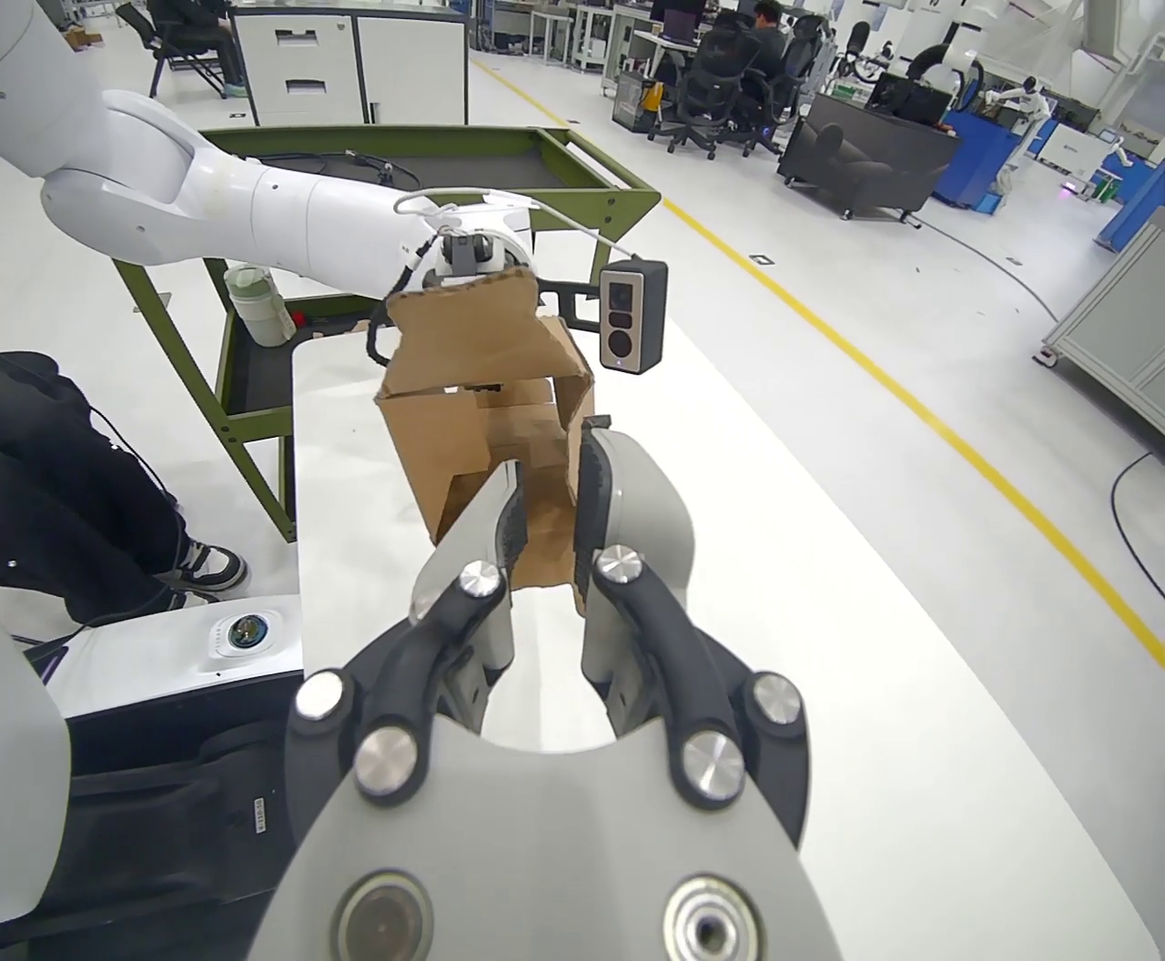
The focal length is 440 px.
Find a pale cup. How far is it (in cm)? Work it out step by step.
Position in the image: (257, 309)
Opposite edges: (238, 315), (280, 294)
Size in pixels = √((280 - 238)² + (315 - 294)²) = 47 px
True size ≈ 8.3 cm
Distance from the camera = focal length · true size / size in pixels = 440 · 8.3 / 47 = 77.7 cm
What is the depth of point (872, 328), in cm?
213.9
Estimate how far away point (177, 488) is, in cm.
113.3
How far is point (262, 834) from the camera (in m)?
0.532
